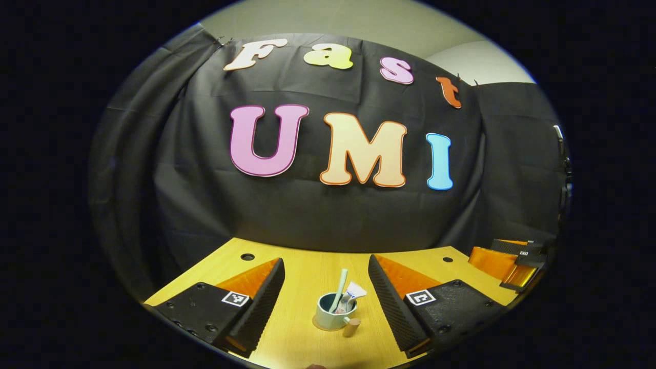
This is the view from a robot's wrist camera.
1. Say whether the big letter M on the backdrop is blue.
No, the big letter M is not blue.
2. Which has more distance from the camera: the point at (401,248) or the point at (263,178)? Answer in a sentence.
The point at (401,248) is further away.
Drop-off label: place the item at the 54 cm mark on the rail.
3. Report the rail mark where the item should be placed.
The item should be placed at the 54 cm mark.
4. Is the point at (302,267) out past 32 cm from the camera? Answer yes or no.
Yes.
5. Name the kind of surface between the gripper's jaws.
A light wooden tabletop
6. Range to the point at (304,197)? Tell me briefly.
About 59.3 cm.
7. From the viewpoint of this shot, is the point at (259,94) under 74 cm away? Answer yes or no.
Yes.
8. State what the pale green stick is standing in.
The pale green stick is standing in a cup.
